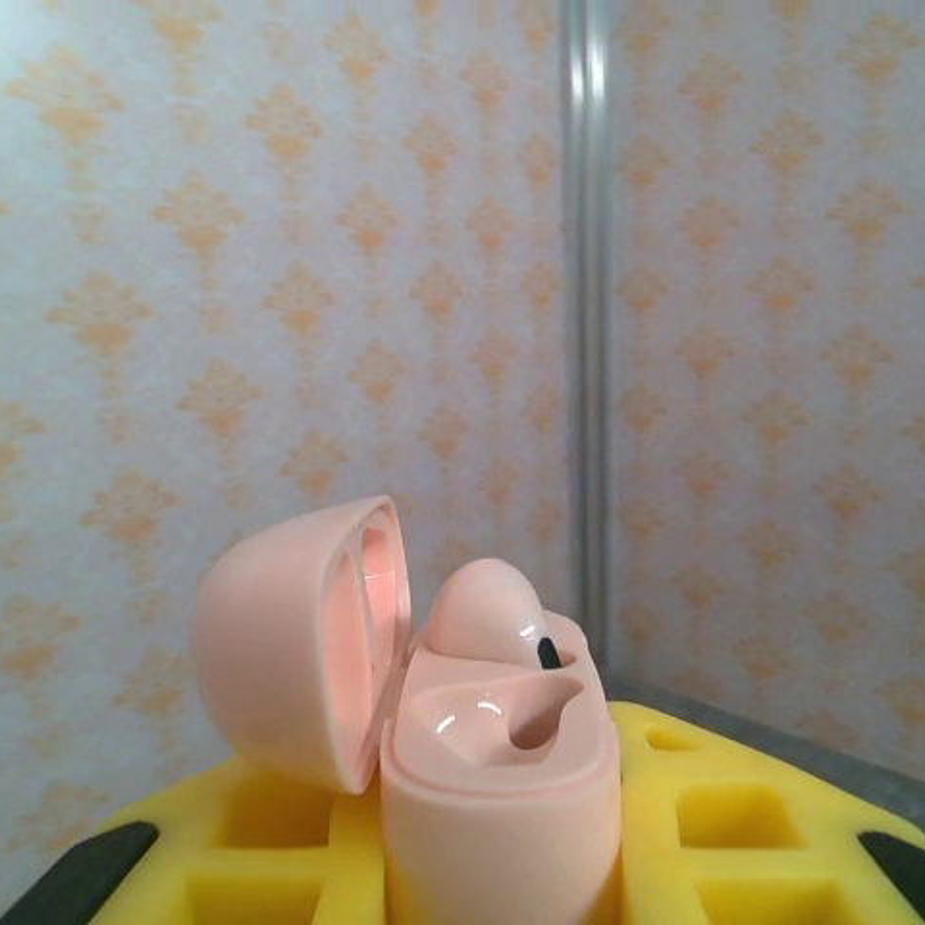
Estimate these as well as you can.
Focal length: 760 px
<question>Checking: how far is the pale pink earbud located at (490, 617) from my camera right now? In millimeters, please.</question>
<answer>79 millimeters</answer>
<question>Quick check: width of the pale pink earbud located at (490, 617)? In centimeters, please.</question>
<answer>1.2 centimeters</answer>
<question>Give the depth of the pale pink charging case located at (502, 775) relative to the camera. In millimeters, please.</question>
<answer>57 millimeters</answer>
